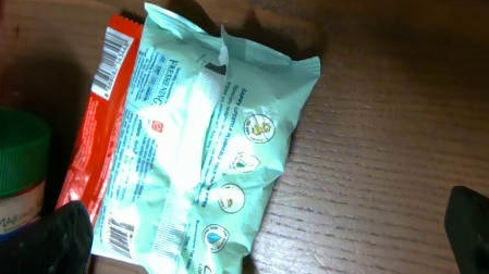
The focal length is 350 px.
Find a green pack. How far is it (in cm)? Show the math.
Position in the image: (220, 90)
Edge pixels: (120, 135), (272, 184)
Size in pixels = √((272 − 120)² + (184 − 135)²) = 160 px
Actual size ≈ 7.0 cm
Distance = focal length × actual size ÷ size in pixels = 350 × 7.0 ÷ 160 = 15.3 cm
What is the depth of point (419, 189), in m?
0.151
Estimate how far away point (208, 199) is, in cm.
15.2
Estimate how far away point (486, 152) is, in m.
0.143
